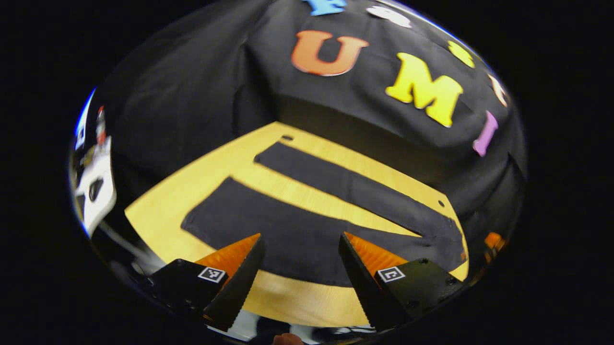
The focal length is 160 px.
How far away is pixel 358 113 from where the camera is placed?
1.798ft

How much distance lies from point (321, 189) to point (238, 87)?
67.3cm

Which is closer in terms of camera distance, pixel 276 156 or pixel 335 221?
pixel 335 221

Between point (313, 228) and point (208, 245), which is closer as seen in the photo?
point (208, 245)

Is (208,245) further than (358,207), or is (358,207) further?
(358,207)

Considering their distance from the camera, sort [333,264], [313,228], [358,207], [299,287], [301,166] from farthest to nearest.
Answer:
[301,166] → [358,207] → [313,228] → [333,264] → [299,287]

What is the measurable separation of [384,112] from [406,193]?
36.8 centimetres

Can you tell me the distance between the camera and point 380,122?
53.6 cm

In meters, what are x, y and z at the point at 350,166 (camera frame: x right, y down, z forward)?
(0.161, -0.034, 0.532)

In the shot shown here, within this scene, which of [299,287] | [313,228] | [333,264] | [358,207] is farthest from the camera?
[358,207]

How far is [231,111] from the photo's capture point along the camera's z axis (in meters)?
0.66

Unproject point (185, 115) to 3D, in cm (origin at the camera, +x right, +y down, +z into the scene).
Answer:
(-52.3, -29.3, 46.7)

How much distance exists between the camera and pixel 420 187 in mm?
582

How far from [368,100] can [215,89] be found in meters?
0.67

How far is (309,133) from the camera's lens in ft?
2.26

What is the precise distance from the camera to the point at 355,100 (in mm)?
519

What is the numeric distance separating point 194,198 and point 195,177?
2.97 inches

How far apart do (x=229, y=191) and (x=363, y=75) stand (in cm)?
63.3

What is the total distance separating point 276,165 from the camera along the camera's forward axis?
1.347 feet

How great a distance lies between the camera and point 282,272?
19.0cm

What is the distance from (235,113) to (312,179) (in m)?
0.60

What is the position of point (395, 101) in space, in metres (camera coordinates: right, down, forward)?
(0.351, -0.326, 0.463)

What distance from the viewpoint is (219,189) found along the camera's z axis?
0.965 ft
